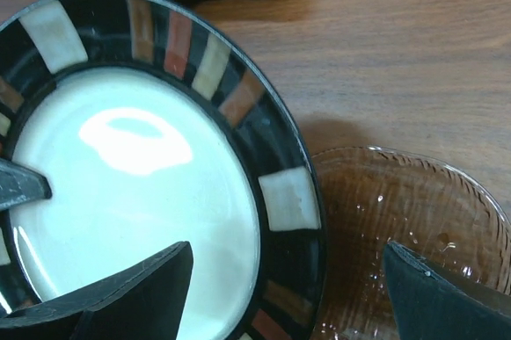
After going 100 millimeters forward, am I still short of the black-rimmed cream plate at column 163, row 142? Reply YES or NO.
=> NO
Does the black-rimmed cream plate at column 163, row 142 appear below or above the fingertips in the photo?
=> above
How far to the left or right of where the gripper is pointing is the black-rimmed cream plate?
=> 61 millimeters to the left
